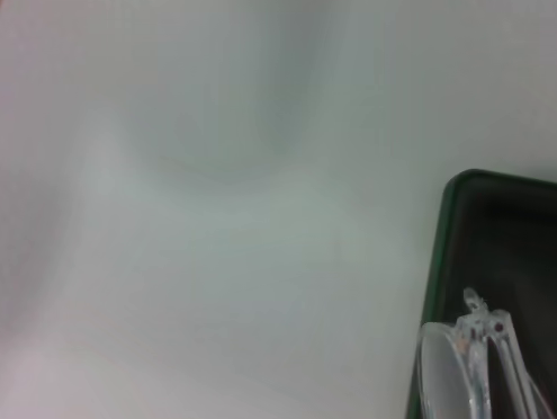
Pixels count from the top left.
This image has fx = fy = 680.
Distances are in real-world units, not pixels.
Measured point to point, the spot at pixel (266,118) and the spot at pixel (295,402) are 111 millimeters apart.
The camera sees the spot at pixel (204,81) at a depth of 272 millimeters.
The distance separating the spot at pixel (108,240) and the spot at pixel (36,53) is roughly 78 millimeters.
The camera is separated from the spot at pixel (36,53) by 271 millimeters.
